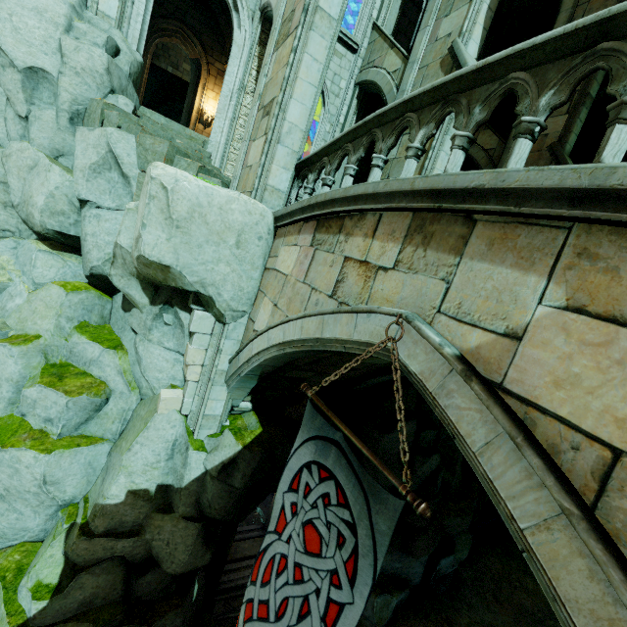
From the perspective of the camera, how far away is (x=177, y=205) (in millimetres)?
5363

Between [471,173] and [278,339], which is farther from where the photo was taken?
[278,339]

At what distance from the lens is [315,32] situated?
609cm

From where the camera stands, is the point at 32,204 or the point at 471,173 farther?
the point at 32,204

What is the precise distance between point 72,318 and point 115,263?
2642 mm

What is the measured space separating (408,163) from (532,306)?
2.52 meters

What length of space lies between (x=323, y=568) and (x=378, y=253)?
3.50 metres

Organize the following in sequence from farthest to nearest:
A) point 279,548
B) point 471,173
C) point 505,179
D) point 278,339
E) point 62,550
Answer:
point 62,550 → point 278,339 → point 279,548 → point 471,173 → point 505,179

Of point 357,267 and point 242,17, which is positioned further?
point 242,17

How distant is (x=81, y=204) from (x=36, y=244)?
2.02 metres

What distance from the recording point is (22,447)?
7004mm

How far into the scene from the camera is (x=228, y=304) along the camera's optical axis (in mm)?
6648

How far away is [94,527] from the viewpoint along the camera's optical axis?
23.1ft

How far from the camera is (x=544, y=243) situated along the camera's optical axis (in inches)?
89.4

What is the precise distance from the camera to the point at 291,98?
627 centimetres

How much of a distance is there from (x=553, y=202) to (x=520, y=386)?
1.30 meters

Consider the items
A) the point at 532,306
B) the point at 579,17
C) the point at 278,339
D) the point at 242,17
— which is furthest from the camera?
the point at 579,17

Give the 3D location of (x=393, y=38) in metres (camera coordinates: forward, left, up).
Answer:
(12.02, -3.06, 10.54)

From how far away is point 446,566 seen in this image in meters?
11.6

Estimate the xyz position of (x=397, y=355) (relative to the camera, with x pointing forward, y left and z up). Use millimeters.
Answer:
(2986, -798, -397)

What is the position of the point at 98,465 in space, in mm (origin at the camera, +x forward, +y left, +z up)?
(7984, 5477, -3880)

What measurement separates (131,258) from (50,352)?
3800 mm

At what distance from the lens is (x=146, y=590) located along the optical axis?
25.0ft
